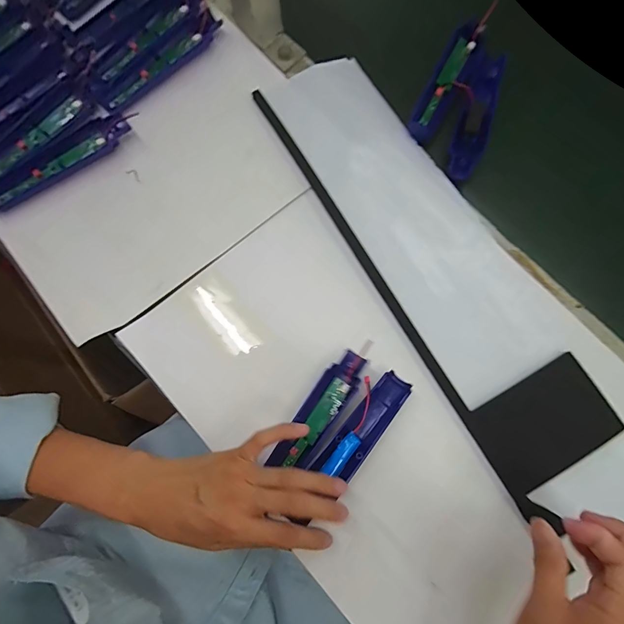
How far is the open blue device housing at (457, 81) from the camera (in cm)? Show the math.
Endpoints: (497, 0), (422, 146)
Real size ≈ 19.5 cm
Size in the image = √((497 - 422)² + (146 - 0)²) = 164 px
Focal length ≈ 370 px
Depth = focal length × real size / size in the image = 370 × 19.5 / 164 = 44.0 cm
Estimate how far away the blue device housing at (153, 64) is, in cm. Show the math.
Endpoints: (108, 109), (215, 18)
Real size ≈ 16.4 cm
Size in the image = √((215 - 108)² + (109 - 18)²) = 140 px
Depth = focal length × real size / size in the image = 370 × 16.4 / 140 = 43.3 cm
